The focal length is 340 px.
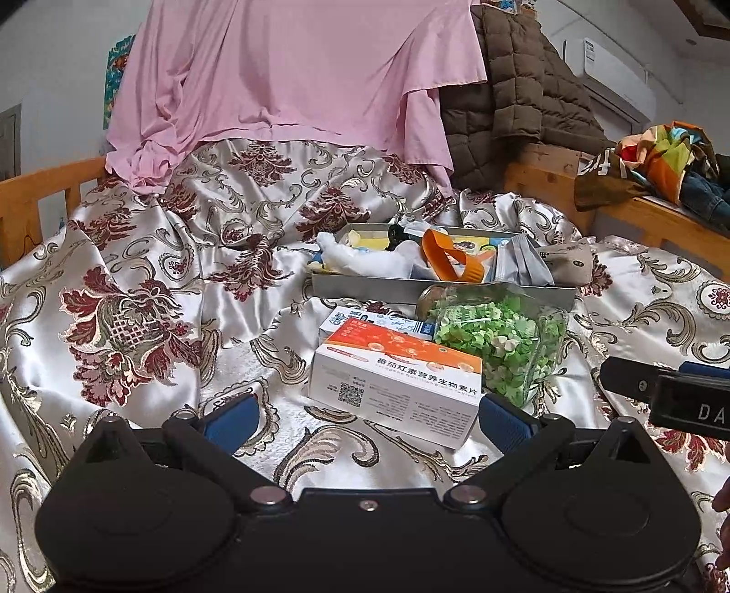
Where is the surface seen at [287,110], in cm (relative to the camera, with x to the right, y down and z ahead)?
(-26.1, -64.9, 92.1)

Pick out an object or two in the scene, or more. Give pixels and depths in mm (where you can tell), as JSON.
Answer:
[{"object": "grey mask packet", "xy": [525, 265], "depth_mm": 408}, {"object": "wooden rail", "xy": [657, 219]}, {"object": "grey tray", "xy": [365, 286], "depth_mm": 425}, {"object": "beige pouch", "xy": [570, 262], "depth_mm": 389}, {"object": "white soft toy", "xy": [365, 260], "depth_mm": 415}, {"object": "orange-and-white box", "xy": [397, 383], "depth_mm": 232}]

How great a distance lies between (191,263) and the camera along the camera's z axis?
38.8cm

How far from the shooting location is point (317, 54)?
0.900 meters

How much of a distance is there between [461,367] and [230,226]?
47.8cm

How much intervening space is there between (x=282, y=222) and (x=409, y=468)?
0.539 meters

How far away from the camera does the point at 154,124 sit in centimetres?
82.7

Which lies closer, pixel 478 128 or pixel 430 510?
pixel 430 510

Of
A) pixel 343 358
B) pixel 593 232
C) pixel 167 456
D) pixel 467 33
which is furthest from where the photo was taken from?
pixel 467 33

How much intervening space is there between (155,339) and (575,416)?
361 mm

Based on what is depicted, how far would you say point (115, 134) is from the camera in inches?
30.91

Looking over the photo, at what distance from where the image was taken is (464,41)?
0.732 meters

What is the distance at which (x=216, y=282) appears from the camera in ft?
1.314

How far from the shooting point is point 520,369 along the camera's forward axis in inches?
11.01

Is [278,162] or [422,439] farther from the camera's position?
[278,162]

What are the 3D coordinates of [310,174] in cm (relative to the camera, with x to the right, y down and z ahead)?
(-13.6, -32.4, 73.4)

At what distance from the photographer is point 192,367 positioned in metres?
0.238

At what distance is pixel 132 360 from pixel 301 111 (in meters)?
1.009
